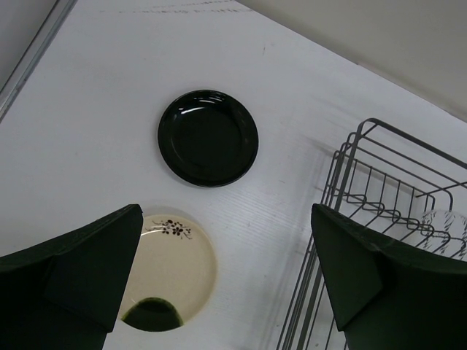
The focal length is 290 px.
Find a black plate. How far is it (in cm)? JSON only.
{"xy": [208, 133], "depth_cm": 43.6}
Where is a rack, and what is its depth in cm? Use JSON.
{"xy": [383, 185], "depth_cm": 50.4}
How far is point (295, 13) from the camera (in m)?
0.492
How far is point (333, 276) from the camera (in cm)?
11.4
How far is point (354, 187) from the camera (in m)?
0.490
